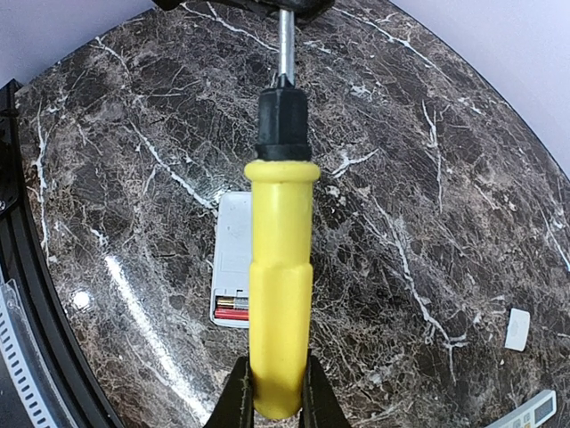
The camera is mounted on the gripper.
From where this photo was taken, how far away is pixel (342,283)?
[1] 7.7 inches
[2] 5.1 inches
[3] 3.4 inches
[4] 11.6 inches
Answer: [4]
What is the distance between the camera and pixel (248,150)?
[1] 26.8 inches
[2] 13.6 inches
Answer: [2]
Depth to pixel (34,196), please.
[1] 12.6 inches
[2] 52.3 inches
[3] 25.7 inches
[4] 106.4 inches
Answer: [1]
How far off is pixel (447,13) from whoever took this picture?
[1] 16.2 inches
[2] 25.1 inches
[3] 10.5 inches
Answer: [1]
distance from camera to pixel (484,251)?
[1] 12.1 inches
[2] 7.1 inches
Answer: [1]
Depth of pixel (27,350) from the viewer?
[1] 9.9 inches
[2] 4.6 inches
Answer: [1]
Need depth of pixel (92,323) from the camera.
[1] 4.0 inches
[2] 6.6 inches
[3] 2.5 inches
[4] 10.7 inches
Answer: [4]
